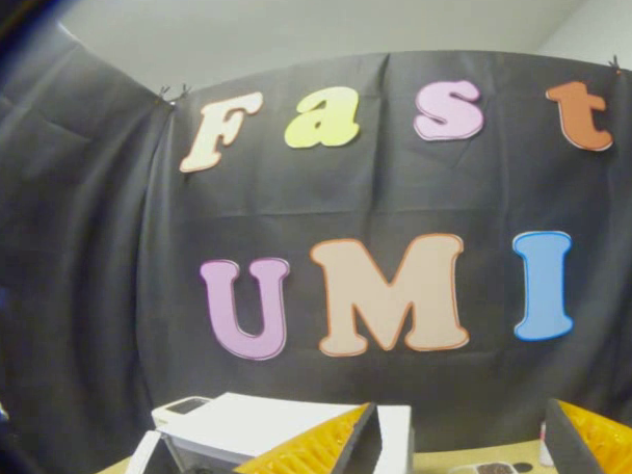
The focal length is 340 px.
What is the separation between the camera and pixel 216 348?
0.877m

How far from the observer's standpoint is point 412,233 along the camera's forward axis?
2.605 feet

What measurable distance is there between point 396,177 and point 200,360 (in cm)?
80.0

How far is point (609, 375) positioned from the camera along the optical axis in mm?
556

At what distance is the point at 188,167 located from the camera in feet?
3.466

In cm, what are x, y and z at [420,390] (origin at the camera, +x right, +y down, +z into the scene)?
(22.9, 42.8, 70.9)

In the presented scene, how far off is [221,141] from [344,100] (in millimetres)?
411

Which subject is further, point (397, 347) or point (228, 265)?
point (228, 265)

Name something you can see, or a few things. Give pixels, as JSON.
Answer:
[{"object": "microwave", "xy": [278, 437]}]

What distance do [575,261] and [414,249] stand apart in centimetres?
42.7

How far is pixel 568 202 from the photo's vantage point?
2.225ft

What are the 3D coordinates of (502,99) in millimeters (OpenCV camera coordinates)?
(496, -482, 792)

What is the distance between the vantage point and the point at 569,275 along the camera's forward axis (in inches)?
25.42

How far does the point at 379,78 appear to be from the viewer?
0.930 m

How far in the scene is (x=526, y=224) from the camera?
706mm

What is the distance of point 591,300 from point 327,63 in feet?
3.855

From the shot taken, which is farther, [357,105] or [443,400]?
[357,105]
